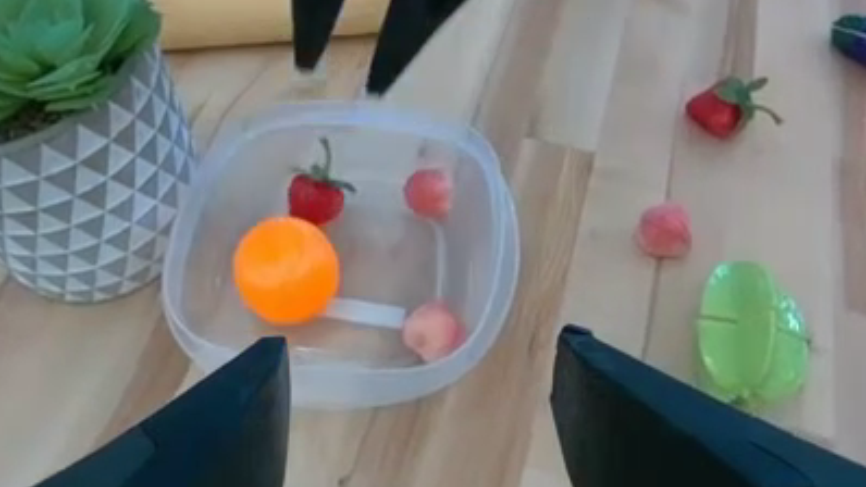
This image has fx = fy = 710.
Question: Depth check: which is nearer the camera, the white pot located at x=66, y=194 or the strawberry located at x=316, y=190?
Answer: the white pot

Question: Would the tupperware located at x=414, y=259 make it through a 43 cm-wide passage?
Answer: yes

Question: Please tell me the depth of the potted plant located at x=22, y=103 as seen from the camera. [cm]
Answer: approx. 29.7 cm

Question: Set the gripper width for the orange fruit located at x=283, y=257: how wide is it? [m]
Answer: approx. 0.051 m

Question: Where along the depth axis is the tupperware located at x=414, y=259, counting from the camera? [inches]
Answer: approx. 15.6 in

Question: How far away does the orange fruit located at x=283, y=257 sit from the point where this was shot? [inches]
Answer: approx. 13.5 in

